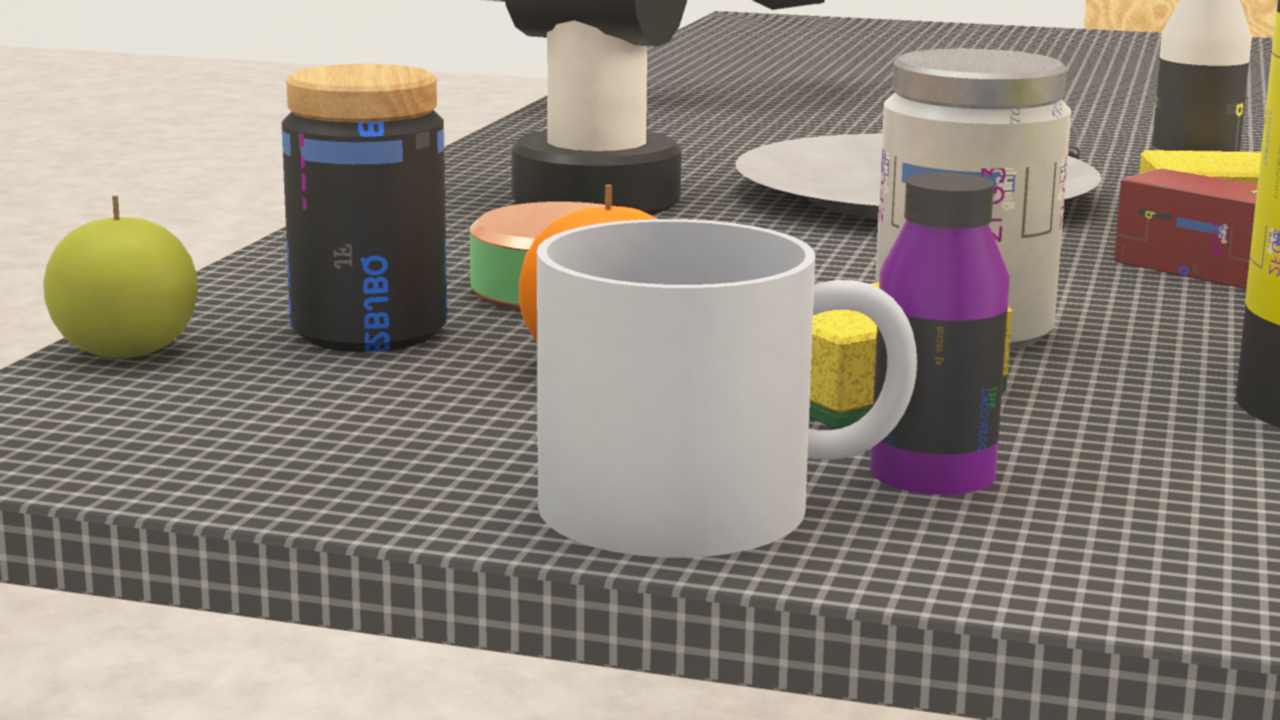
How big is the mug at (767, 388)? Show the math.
True size ~ 12.7 cm
Opposite edges: (538, 388), (912, 388)
Apparent size = 912 - 538 = 374 px
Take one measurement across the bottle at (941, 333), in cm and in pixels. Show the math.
True size ~ 11.1 cm
Opposite edges: (933, 494), (949, 173)
Apparent size = sqrt((949 - 933)**2 + (494 - 173)**2) = 321 px
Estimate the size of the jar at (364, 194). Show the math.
True size ~ 12.2 cm
Opposite edges: (360, 64), (370, 351)
Apparent size = sqrt((370 - 360)**2 + (351 - 64)**2) = 287 px
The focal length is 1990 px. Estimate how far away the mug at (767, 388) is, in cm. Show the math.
Depth = focal length * true size / apparent size = 1990 * 12.7 / 374 = 67.6 cm
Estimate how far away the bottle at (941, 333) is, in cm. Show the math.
Depth = focal length * true size / apparent size = 1990 * 11.1 / 321 = 68.8 cm
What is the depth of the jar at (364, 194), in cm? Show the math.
Depth = focal length * true size / apparent size = 1990 * 12.2 / 287 = 84.6 cm
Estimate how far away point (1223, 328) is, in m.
0.898
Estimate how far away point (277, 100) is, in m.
5.364
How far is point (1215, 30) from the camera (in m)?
1.102
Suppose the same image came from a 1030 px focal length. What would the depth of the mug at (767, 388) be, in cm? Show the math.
Depth = focal length * true size / apparent size = 1030 * 12.7 / 374 = 35.0 cm
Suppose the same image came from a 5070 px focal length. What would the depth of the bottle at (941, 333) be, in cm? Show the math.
Depth = focal length * true size / apparent size = 5070 * 11.1 / 321 = 175.3 cm
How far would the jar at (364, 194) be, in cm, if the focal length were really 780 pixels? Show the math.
Depth = focal length * true size / apparent size = 780 * 12.2 / 287 = 33.2 cm
